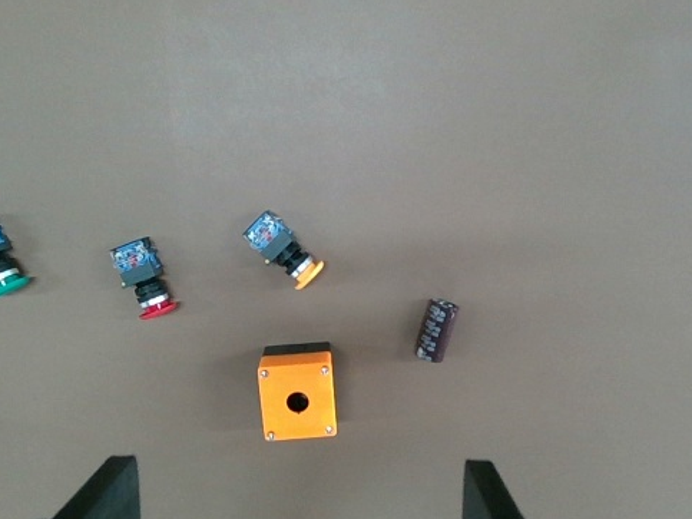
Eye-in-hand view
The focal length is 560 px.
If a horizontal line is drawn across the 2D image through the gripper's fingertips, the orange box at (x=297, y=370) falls above it.
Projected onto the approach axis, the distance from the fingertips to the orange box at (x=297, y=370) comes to 14.3 inches.
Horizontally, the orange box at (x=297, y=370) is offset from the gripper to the left.
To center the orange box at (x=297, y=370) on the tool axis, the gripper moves 1.2 inches to the left and 3.0 inches down.
